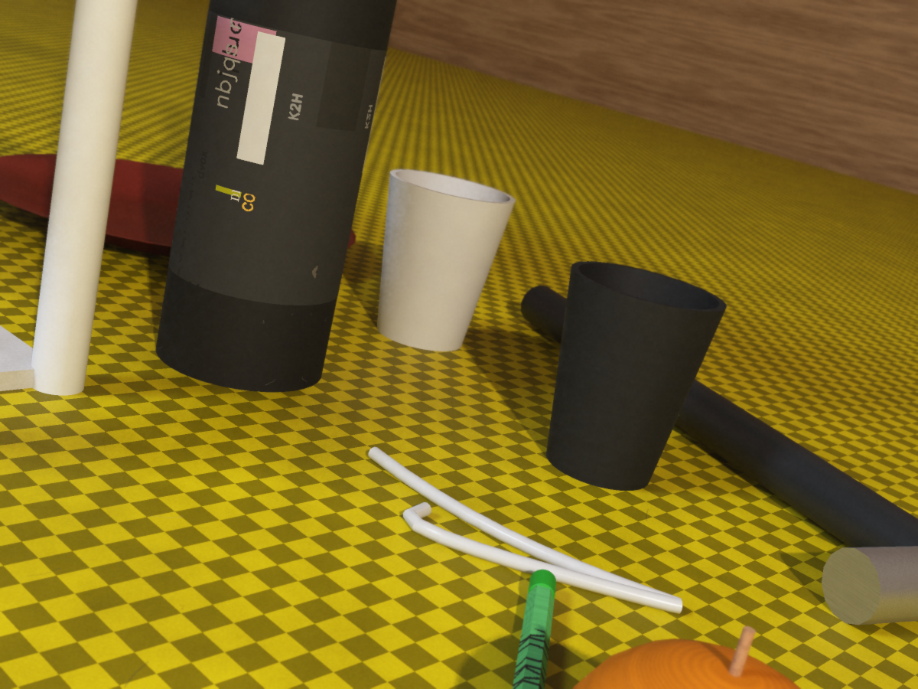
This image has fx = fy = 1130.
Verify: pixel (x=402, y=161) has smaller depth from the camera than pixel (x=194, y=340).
no
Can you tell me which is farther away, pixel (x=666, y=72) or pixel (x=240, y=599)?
pixel (x=666, y=72)
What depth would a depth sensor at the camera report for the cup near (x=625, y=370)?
about 44.8 cm
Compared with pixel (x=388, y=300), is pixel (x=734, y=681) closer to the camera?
yes
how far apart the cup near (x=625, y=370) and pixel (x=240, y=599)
about 18.9 cm
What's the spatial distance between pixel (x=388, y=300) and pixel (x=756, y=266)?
about 61.9 cm
